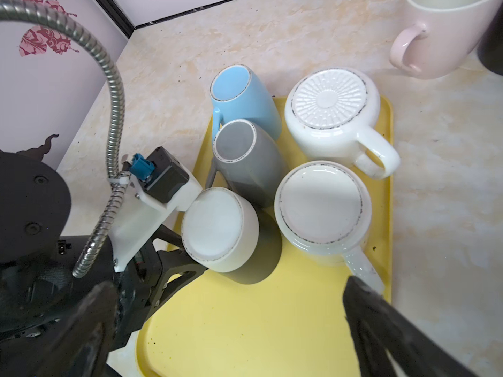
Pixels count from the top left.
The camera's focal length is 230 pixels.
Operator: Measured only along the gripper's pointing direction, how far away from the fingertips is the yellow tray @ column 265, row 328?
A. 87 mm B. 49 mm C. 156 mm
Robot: A. 87 mm
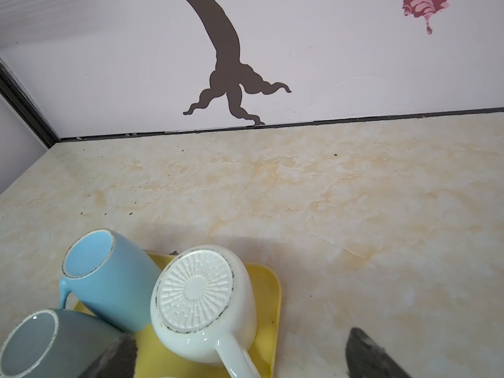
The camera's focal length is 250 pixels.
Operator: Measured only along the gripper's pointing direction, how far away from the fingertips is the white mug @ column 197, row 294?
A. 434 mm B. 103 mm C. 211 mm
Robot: B. 103 mm
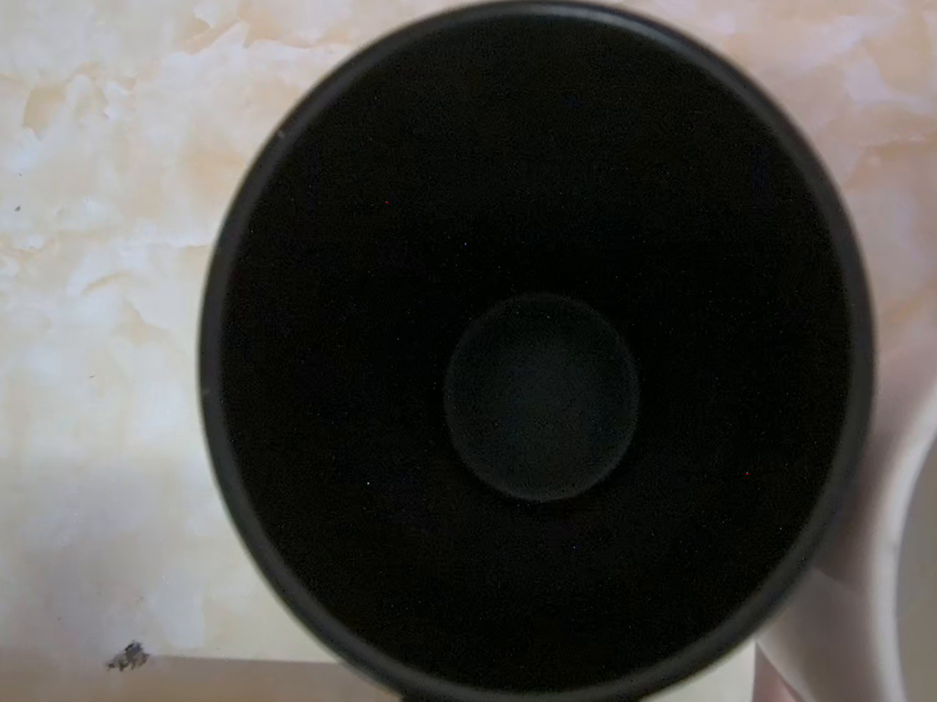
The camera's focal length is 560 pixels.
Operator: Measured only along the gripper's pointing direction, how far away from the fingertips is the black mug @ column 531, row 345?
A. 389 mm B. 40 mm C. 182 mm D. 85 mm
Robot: D. 85 mm
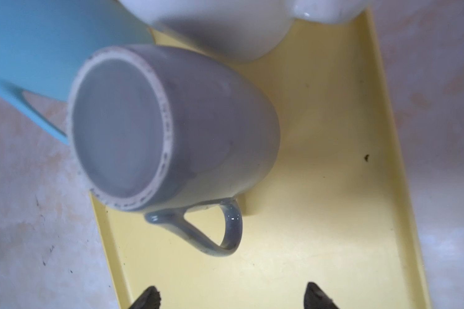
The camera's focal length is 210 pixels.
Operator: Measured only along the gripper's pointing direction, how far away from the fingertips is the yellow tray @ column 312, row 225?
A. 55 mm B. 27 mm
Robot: A. 55 mm
